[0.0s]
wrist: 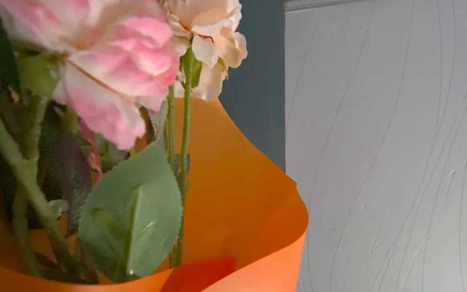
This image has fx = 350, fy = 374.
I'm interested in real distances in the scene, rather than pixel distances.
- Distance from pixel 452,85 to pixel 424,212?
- About 8.9 inches.
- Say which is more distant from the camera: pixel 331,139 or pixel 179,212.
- Pixel 331,139.
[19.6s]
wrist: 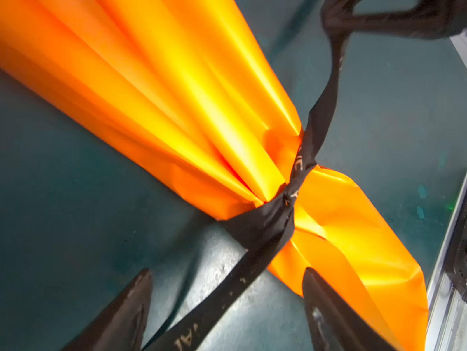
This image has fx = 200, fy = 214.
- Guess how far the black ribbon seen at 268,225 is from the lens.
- About 4.6 inches.
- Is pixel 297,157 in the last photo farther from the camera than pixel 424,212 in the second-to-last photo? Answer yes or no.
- No.
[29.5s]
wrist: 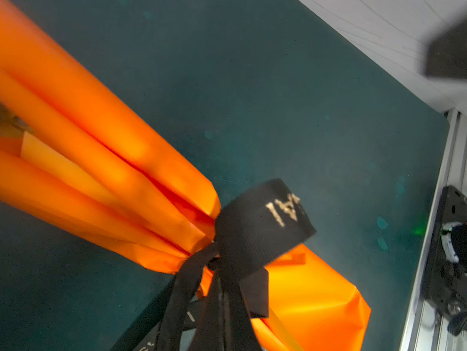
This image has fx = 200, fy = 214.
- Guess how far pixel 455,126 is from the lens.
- About 17.6 inches.
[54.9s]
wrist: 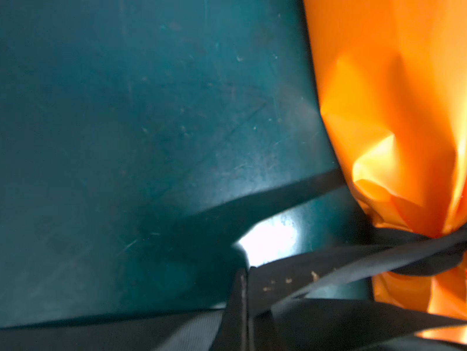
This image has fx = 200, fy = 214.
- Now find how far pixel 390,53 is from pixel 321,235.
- About 3.4 inches.
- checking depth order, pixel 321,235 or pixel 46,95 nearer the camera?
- Pixel 46,95.
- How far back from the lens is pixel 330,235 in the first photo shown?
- About 29.5 inches.
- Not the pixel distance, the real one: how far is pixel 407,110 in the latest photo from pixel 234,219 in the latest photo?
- About 3.3 inches.
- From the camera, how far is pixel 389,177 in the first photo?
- About 27.7 inches.
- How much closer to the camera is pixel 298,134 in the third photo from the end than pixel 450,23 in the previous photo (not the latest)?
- 9.6 inches.
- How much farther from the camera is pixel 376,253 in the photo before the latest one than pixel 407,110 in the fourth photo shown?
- 8.8 inches.
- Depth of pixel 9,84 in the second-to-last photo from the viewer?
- About 5.0 inches.
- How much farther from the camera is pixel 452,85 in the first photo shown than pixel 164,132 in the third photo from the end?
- 22.1 inches.
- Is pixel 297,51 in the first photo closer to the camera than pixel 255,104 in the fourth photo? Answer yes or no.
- No.
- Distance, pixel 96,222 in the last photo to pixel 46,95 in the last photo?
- About 1.7 inches.
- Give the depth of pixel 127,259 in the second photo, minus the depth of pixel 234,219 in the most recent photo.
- 1.5 inches.
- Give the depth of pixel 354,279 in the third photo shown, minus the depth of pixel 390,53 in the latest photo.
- 8.1 inches.
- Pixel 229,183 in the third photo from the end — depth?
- About 4.4 inches.
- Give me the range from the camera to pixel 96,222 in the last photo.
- About 3.0 inches.
